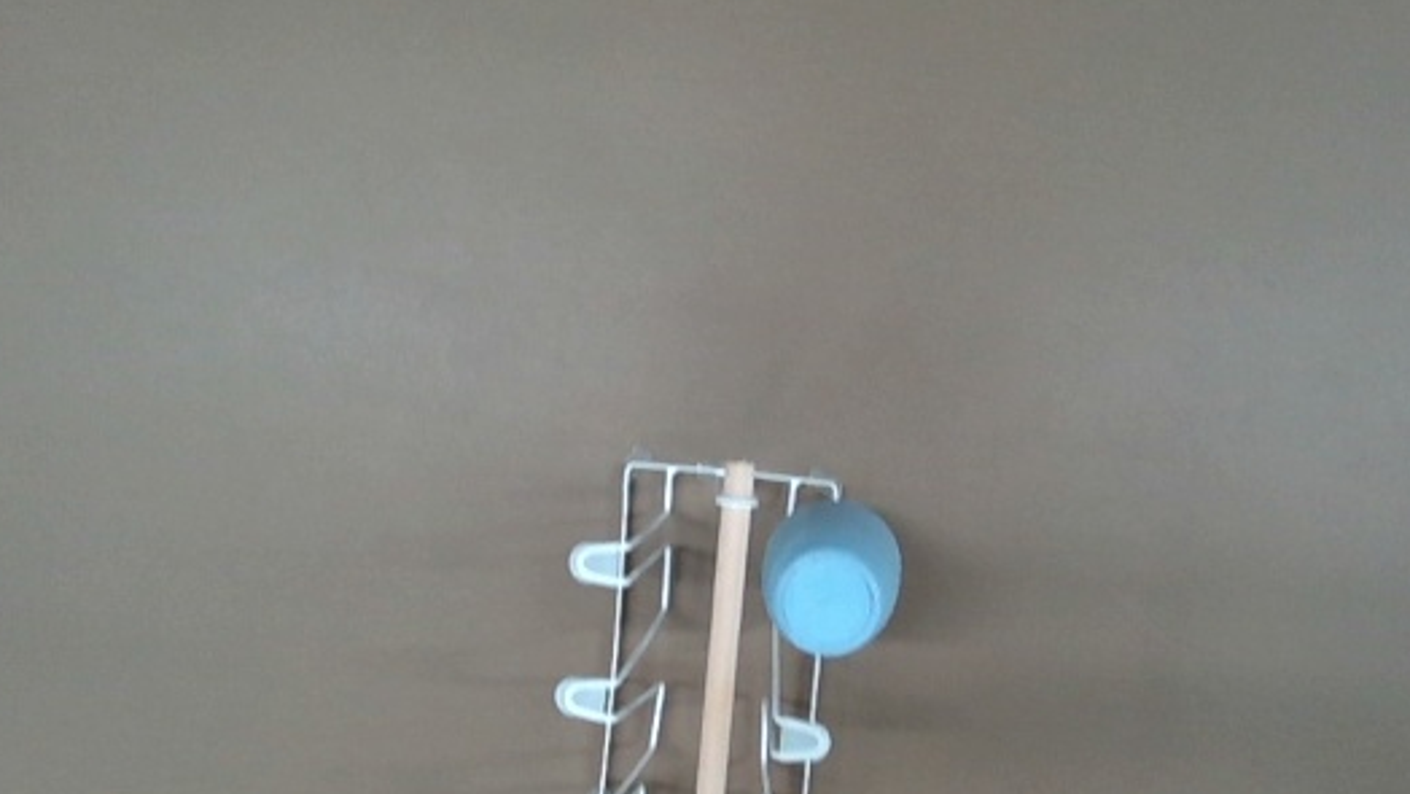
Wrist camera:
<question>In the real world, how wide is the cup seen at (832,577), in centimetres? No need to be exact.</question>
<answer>7</answer>
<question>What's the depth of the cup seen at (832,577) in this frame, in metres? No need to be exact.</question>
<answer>0.50</answer>
